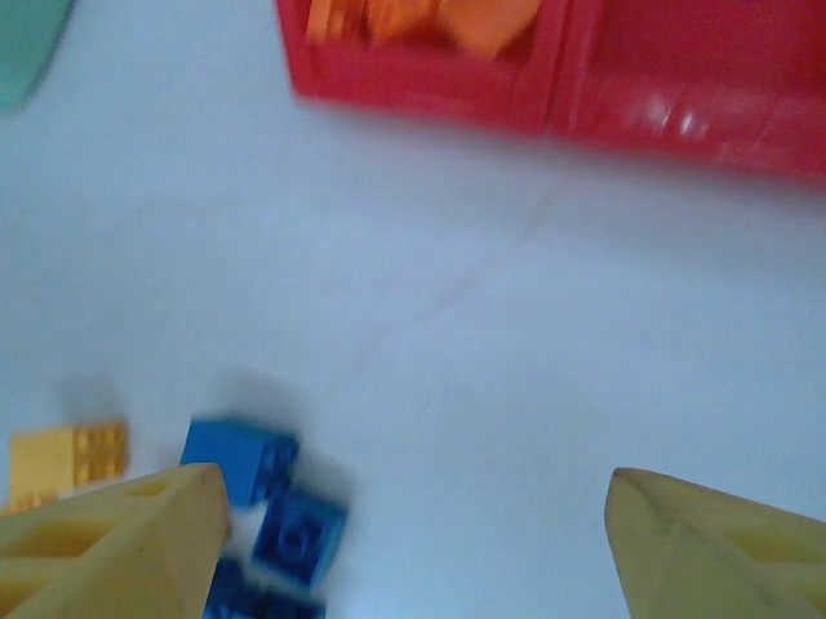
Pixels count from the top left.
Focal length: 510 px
<question>Would tapping the blue block at (253,457) from the left move it closer to the middle of the image?</question>
<answer>Yes.</answer>
<question>If the image is cropped to the columns between its right edge and the orange lego at (61,458)'s center, is the blue block at (253,457)'s center inside the crop?</question>
<answer>Yes.</answer>
<question>Which side of the photo is the orange lego at (61,458) not on, left or right?</question>
<answer>Right.</answer>
